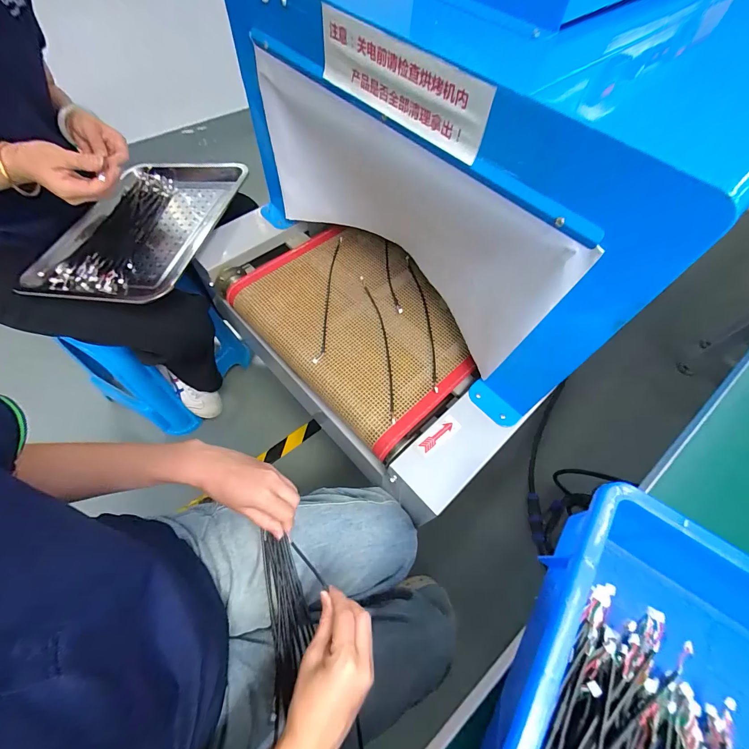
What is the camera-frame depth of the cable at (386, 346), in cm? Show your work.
Edges: (367, 285), (394, 423)
Real size parallel to the image plane ≈ 22.5 cm
Size in the image = sqrt((394 - 367)^2 + (423 - 285)^2) = 141 px
Focal length ≈ 350 px
Depth = focal length * real size / size in the image = 350 * 22.5 / 141 = 55.9 cm
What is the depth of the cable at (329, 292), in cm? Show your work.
Edges: (339, 236), (317, 364)
Real size parallel to the image plane ≈ 22.4 cm
Size in the image = sqrt((339 - 317)^2 + (364 - 236)^2) = 130 px
Depth = focal length * real size / size in the image = 350 * 22.4 / 130 = 60.3 cm
